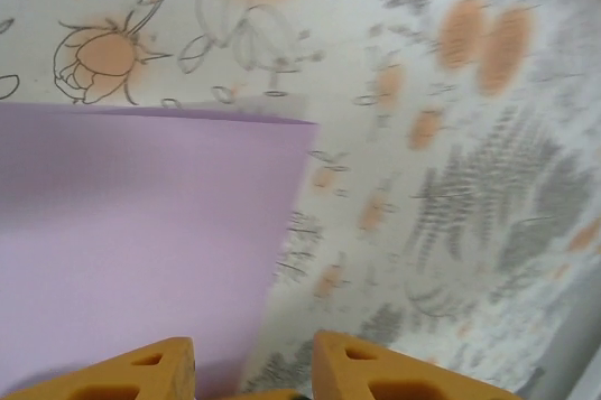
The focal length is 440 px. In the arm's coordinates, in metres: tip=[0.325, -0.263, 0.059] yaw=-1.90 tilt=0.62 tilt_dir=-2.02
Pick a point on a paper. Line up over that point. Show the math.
Paper: pixel (100, 235)
Where the gripper would land: (153, 244)
Gap right in the picture: about -0.014 m
Gap up in the picture: about 0.009 m
Picture right, in the arm's axes = (cos(yaw), sin(yaw)) = (cos(-1.90), sin(-1.90)) = (-0.323, -0.946)
Picture up, in the arm's axes = (-sin(yaw), cos(yaw)) = (0.946, -0.323)
Move = gap right * picture right + gap up * picture up = -0.014 * (-0.323, -0.946) + 0.009 * (0.946, -0.323) = (0.013, 0.010) m
New position = tip + move = (0.325, -0.263) + (0.013, 0.010) = (0.338, -0.253) m
Distance to move = sqrt(0.013^2 + 0.010^2) = 0.016 m
Lined up before moving (within 0.02 m)? 0.016 < 0.02, so yes
